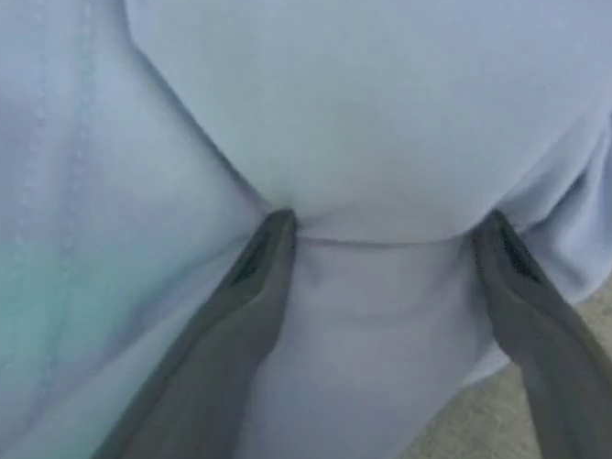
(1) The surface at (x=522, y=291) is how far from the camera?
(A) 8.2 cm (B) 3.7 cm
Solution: (A)
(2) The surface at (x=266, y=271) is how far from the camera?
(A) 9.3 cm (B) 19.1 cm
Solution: (A)
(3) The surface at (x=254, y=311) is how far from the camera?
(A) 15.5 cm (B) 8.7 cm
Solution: (B)
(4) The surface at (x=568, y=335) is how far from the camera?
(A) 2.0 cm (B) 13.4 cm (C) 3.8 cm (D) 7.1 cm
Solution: (D)
